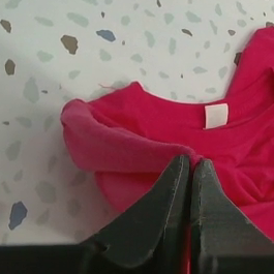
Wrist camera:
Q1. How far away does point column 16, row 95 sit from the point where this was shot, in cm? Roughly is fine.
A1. 37 cm

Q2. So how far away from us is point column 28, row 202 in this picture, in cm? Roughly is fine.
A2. 36 cm

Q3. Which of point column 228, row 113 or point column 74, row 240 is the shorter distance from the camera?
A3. Point column 74, row 240

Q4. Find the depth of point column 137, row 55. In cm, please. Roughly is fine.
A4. 42 cm

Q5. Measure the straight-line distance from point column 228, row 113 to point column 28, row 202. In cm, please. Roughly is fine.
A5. 22 cm

